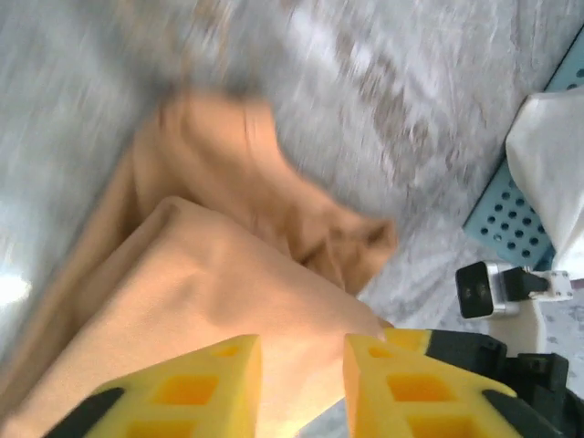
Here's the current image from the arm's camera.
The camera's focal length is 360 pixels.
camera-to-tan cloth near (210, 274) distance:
14 cm
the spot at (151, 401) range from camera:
6 cm
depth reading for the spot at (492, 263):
26 cm
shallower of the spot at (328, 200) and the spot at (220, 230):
the spot at (220, 230)
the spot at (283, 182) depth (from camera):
17 cm
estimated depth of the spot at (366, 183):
23 cm
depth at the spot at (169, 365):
7 cm
